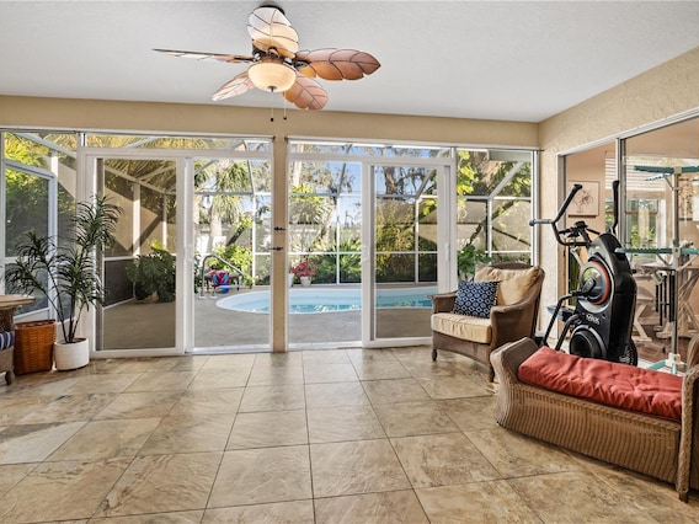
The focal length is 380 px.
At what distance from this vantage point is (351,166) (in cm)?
795

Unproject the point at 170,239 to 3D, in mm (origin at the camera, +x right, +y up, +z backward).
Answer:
(-1842, 234, -3964)

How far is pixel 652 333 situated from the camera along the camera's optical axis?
420 centimetres

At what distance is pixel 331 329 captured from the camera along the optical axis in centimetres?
517

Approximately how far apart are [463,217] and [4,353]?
5.06 meters

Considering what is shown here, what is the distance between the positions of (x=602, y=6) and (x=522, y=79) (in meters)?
1.03

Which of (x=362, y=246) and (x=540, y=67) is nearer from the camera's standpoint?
(x=540, y=67)

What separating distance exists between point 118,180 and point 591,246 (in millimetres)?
4413

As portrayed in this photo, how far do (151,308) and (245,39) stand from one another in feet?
9.09

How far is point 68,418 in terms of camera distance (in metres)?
2.49

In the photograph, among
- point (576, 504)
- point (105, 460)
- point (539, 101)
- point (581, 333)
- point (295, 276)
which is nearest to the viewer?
point (576, 504)

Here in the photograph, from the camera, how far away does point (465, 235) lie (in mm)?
5313

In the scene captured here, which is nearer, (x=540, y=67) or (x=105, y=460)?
(x=105, y=460)

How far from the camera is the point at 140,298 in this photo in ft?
13.1

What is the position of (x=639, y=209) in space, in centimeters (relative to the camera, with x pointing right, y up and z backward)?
(275, 49, -362)

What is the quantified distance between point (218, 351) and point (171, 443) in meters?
1.95

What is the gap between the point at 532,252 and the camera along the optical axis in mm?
4672

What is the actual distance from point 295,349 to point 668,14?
4005 mm

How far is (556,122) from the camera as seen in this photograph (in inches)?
168

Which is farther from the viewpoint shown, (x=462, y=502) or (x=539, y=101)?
(x=539, y=101)

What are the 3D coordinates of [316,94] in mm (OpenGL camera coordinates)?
(-226, 1172, -2680)

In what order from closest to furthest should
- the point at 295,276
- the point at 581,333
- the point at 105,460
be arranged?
1. the point at 105,460
2. the point at 581,333
3. the point at 295,276

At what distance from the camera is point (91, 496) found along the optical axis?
171cm
